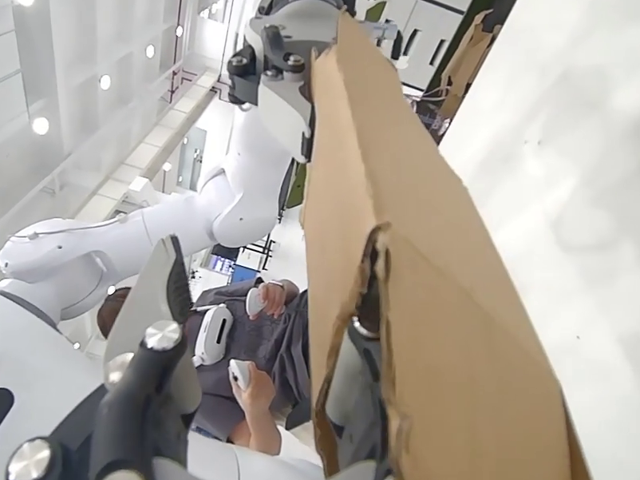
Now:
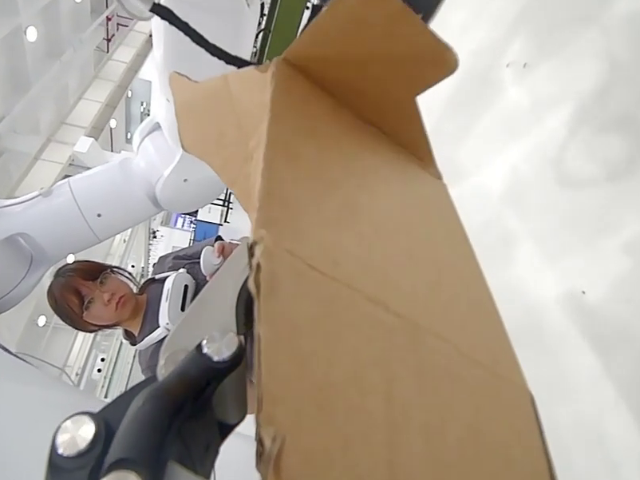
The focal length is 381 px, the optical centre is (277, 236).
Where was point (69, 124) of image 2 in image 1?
[128, 164]
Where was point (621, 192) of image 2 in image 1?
[608, 253]
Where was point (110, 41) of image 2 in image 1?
[174, 92]
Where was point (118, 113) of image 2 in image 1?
[173, 157]
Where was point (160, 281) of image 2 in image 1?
[201, 313]
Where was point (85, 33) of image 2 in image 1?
[153, 85]
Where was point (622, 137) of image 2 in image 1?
[611, 209]
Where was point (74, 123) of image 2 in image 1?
[132, 164]
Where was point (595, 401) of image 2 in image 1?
[583, 433]
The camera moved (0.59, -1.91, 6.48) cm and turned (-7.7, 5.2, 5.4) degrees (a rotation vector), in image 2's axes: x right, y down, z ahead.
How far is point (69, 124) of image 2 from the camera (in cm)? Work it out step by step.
In image 1: (128, 164)
Lens distortion: small
Corrected for the turn = (128, 164) rotated by (7.7, -5.2, -5.4) degrees = (71, 122)
Parallax in x = 71 − 69 = 2 px, too small to triangulate
Depth by eye ≈ 582.5 cm
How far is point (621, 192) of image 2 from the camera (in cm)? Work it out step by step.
In image 1: (608, 253)
Lens distortion: too large to triangulate
Depth by eye ≈ 22.4 cm
